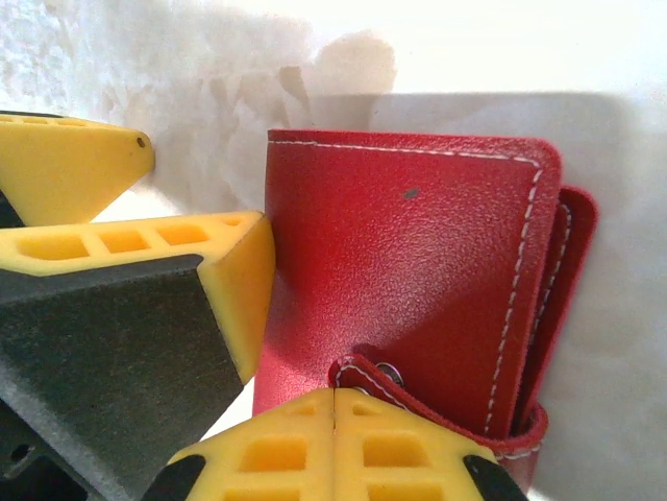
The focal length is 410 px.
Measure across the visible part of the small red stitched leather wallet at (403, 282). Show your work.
True span ~ 6.9 cm
Edges: (276, 252), (561, 321)
Span in pixels = sqrt((561 - 276)**2 + (321 - 252)**2) = 293 px
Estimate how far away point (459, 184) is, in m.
0.071
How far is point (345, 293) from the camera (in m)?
0.095
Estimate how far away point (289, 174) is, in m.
0.103
